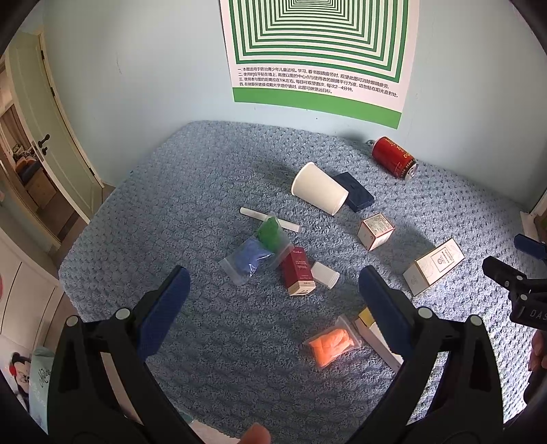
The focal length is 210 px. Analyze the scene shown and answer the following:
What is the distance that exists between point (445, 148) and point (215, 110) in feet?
2.304

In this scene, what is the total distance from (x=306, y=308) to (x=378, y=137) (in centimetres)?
46.3

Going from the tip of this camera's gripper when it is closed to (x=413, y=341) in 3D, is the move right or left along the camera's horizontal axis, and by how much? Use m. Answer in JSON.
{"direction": "right", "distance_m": 0.049}

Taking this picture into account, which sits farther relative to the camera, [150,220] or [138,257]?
[150,220]

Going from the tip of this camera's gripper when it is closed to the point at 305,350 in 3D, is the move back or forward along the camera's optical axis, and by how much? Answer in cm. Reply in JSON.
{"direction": "forward", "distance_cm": 9.5}

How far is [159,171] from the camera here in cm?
48.0

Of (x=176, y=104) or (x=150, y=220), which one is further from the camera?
(x=176, y=104)

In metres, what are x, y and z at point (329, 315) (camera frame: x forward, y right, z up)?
(0.255, 0.073, -0.137)

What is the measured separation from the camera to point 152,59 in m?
0.506

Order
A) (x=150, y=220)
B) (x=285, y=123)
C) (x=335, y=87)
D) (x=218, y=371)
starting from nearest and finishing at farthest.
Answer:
(x=218, y=371) → (x=150, y=220) → (x=335, y=87) → (x=285, y=123)

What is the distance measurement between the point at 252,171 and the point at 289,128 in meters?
0.213

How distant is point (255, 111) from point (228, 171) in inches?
9.67

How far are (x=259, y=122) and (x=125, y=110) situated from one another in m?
0.736

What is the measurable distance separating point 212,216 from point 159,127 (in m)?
0.661

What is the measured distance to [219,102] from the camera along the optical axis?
58.3 centimetres

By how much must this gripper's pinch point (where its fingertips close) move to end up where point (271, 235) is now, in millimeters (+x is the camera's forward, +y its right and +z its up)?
(174, -4, 3)

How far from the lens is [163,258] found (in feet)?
1.052

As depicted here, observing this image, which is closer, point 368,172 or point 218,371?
point 218,371

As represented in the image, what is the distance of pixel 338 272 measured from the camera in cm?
29.2

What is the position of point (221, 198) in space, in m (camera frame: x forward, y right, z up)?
(0.401, -0.104, 0.029)

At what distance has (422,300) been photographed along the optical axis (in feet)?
0.807

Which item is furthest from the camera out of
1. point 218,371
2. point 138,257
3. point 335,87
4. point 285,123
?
point 285,123

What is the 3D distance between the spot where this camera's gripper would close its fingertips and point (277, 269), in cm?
17.8

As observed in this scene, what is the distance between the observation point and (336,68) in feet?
1.298

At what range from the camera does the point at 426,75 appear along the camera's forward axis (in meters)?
0.306

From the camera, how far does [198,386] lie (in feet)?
0.634

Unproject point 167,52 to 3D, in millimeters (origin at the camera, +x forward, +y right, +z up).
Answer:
(476, -357, 536)
